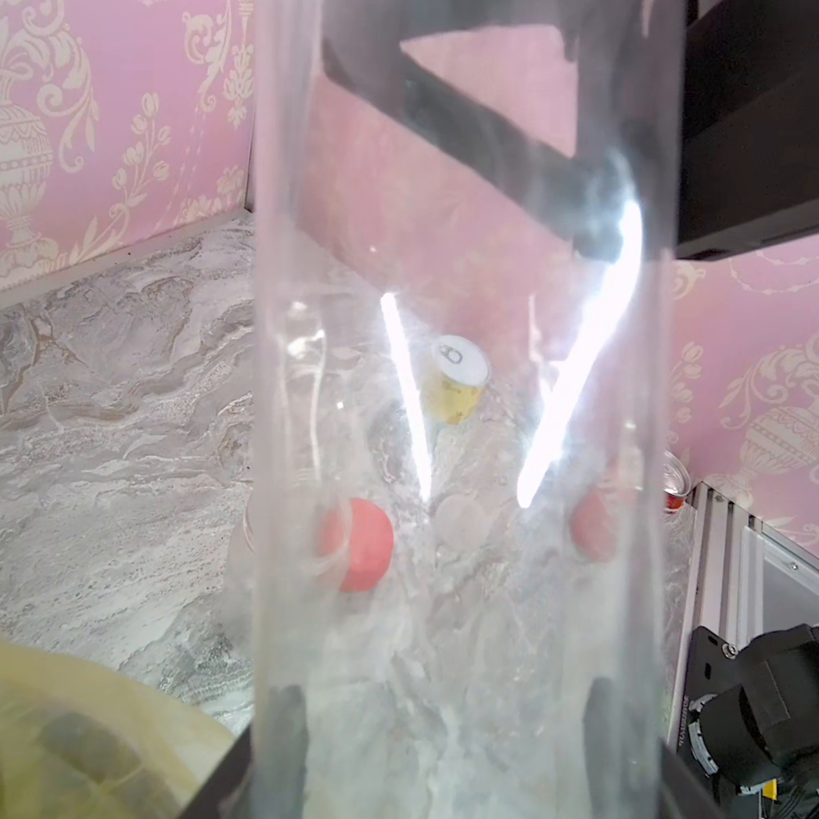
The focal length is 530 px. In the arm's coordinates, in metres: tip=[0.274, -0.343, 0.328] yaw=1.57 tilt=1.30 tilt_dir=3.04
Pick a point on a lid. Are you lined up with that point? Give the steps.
Lid: at (461, 357)
Where the gripper would land if lowered vertically: (448, 704)
Offset right in the picture ~ -0.019 m, after correcting for the viewing angle (in raw pixels, the point is right of the landing spot)
Offset up in the picture ~ 0.019 m
Picture right, in the arm's axes = (cos(yaw), sin(yaw)) = (cos(1.57), sin(1.57)) = (0.001, 1.000)
Picture up, in the arm's axes = (-sin(yaw), cos(yaw)) = (-1.000, 0.001)
Move = offset right * picture right + offset up * picture up = -0.019 * (0.001, 1.000) + 0.019 * (-1.000, 0.001) = (-0.019, -0.019) m
Target = tip + move = (0.274, -0.343) + (-0.019, -0.019) = (0.255, -0.362) m
Length of the move = sqrt((-0.019)**2 + (-0.019)**2) = 0.027 m
Lined up (within 0.02 m)? 0.027 >= 0.02, so no
